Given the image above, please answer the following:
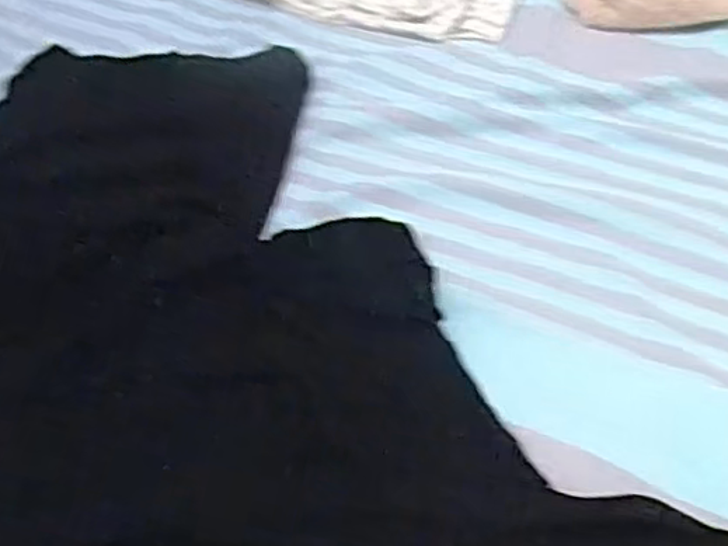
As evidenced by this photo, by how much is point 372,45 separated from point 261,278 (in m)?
0.32

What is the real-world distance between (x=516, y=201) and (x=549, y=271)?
71 millimetres

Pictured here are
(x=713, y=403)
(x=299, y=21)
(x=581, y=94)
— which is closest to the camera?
(x=713, y=403)

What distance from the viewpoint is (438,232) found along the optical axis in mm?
652

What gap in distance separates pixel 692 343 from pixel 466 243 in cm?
18.4

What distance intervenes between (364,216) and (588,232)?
7.03 inches

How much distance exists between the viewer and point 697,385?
587mm

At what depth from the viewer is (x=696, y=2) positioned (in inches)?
32.07

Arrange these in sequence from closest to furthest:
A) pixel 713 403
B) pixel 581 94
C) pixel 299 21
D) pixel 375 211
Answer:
1. pixel 713 403
2. pixel 375 211
3. pixel 581 94
4. pixel 299 21

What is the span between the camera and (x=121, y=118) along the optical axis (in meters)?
0.73

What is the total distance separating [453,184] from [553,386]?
0.19 metres

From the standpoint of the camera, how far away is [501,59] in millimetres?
804

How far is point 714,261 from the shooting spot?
2.099 feet

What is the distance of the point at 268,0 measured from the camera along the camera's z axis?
90.3 cm

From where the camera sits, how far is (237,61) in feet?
2.67

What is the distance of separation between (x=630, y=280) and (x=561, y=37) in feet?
1.04

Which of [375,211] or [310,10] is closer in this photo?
[375,211]

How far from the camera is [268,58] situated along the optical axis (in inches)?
32.16

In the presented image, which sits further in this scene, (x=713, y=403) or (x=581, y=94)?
(x=581, y=94)

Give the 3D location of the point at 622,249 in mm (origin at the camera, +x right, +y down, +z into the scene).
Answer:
(204, -19, 650)

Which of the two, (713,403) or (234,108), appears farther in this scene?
(234,108)

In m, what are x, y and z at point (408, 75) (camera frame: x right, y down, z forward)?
(0.043, -0.184, 0.783)

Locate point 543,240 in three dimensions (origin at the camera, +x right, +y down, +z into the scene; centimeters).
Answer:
(14.1, -2.5, 65.1)
